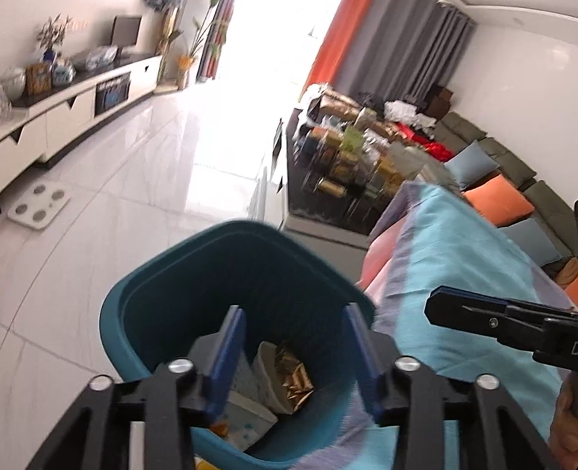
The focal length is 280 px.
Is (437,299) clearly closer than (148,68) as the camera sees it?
Yes

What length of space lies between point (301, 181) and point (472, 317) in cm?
87.9

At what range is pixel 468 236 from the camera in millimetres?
301

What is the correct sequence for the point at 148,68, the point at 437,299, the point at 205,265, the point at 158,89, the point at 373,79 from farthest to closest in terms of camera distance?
the point at 373,79 > the point at 158,89 > the point at 148,68 > the point at 205,265 > the point at 437,299

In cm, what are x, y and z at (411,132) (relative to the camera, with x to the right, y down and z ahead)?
(118.3, -100.6, 242.4)

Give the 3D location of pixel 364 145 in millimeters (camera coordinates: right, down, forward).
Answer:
(312, -369, 1093)

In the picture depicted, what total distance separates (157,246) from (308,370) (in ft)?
3.107

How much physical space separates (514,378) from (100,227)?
1286mm

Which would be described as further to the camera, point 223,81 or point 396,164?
point 223,81

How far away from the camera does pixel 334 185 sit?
99.0cm

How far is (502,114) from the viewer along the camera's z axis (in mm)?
2090

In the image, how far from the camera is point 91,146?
135.6 centimetres

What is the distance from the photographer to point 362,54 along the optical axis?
287.3 centimetres

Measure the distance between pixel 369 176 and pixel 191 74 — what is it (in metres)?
2.703

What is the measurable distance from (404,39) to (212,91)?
8.212 ft

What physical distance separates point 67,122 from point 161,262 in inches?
61.78

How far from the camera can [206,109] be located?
7.666ft

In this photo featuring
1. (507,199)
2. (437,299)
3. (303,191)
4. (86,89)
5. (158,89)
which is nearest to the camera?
(437,299)

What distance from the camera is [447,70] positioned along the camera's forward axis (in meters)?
2.910

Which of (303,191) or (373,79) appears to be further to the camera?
(373,79)

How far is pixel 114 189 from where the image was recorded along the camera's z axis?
1.179m

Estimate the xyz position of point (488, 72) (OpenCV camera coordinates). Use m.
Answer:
(2.368, -1.965, 2.290)

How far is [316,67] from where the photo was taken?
119.90 inches
